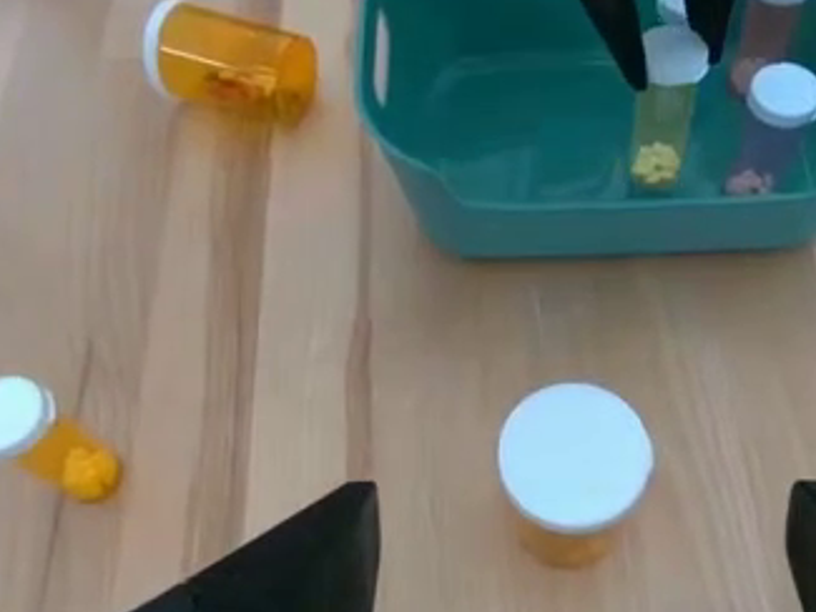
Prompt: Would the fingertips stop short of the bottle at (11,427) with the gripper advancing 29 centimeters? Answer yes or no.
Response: no

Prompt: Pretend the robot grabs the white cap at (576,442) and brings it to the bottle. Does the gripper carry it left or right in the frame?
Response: left

